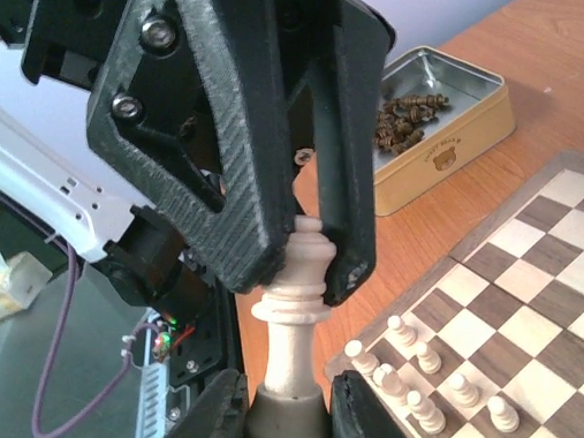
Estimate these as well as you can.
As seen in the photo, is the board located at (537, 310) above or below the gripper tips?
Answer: In the photo, the board located at (537, 310) is above the gripper tips.
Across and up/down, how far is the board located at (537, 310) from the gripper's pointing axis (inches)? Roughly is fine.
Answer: You'd move 7 in to the right and 5 in down.
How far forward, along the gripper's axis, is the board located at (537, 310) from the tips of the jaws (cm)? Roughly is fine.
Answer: 18 cm more.
